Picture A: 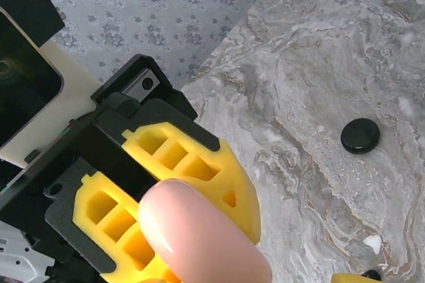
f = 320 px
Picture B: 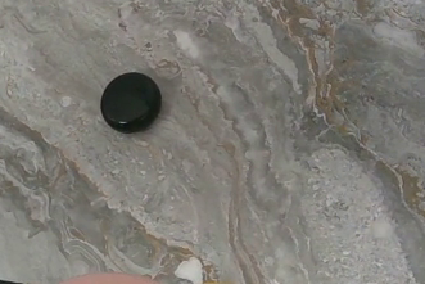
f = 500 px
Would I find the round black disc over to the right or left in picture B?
Left

